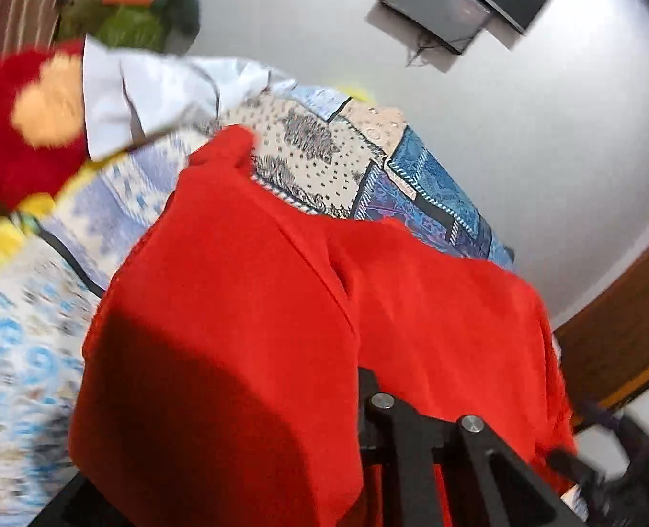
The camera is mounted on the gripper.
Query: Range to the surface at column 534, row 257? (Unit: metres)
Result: ~1.518 metres
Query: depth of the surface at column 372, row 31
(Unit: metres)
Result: ~0.960 metres
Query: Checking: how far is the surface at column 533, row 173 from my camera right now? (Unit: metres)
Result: ~1.206 metres
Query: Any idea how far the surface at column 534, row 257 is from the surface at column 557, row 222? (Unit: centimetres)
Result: ~27.9 centimetres
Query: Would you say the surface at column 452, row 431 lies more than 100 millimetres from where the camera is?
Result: No
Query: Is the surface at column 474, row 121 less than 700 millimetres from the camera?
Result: No
